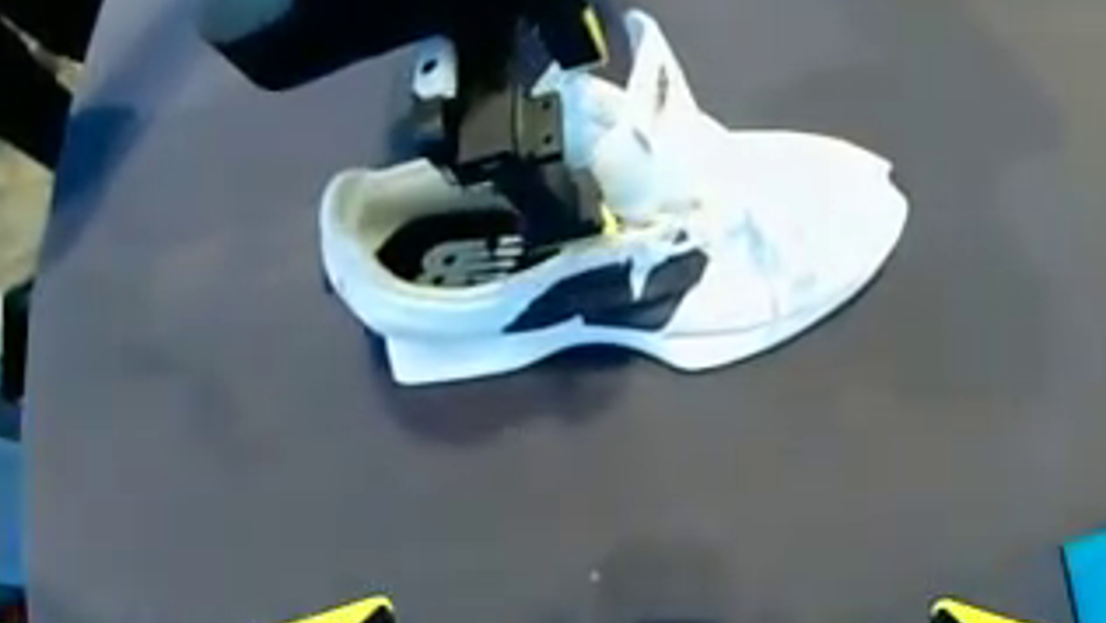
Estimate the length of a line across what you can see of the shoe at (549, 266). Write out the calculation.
Physical size ≈ 23.6 cm
Endpoints: (389, 355), (787, 134)
Size in the image = √((787 - 389)² + (355 - 134)²) = 455 px
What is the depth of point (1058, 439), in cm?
37.3
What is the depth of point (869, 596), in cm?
34.9
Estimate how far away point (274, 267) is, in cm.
40.6
